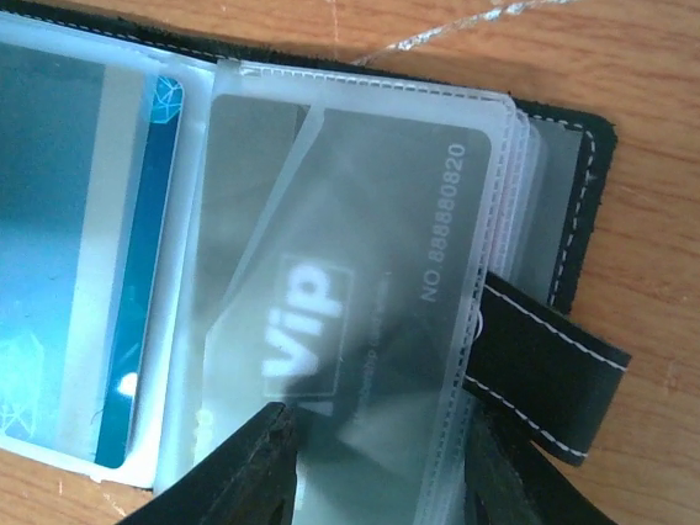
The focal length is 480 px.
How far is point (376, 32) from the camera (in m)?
0.10
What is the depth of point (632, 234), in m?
0.09
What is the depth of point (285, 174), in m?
0.09
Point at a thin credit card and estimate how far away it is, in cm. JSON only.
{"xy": [332, 306], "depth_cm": 8.9}
